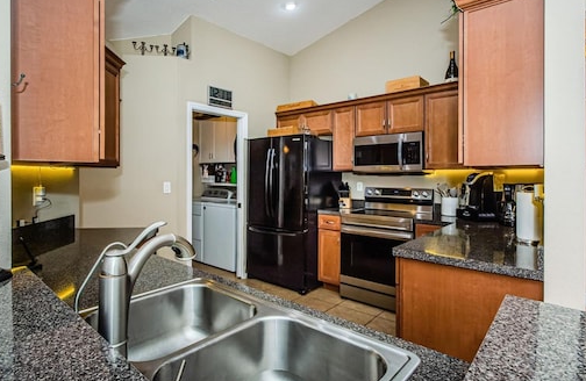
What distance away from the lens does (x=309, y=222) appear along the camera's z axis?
3734mm

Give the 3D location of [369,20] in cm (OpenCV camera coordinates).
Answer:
(92, -208, 409)

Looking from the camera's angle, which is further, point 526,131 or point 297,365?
point 526,131

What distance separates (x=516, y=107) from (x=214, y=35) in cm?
314

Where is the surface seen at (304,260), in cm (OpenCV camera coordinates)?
(11, 78, 369)

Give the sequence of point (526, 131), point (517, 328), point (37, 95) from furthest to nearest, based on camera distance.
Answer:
point (526, 131)
point (37, 95)
point (517, 328)

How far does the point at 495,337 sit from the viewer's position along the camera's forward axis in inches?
32.4

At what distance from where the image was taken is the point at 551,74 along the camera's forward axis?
4.58 ft

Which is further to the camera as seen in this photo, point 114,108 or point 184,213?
point 184,213

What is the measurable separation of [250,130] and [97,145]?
282 cm

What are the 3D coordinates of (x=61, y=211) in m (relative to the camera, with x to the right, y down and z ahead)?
(-1.73, 0.16, 2.35)

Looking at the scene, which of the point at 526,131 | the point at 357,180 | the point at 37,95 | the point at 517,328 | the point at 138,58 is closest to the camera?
the point at 517,328

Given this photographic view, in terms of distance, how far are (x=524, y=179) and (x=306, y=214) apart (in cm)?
208

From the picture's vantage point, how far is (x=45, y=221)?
2.07 m

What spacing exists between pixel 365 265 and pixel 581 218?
2.17 meters

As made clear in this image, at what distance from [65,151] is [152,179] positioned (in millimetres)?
2084

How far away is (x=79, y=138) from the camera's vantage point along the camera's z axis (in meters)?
1.43

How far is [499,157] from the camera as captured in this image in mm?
2037

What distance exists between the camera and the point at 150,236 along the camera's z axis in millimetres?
1079

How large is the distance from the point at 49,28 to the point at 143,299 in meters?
1.18

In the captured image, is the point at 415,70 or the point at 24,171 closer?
the point at 24,171

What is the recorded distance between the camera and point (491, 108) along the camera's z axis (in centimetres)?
206

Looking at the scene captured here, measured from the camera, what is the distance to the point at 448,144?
322 centimetres
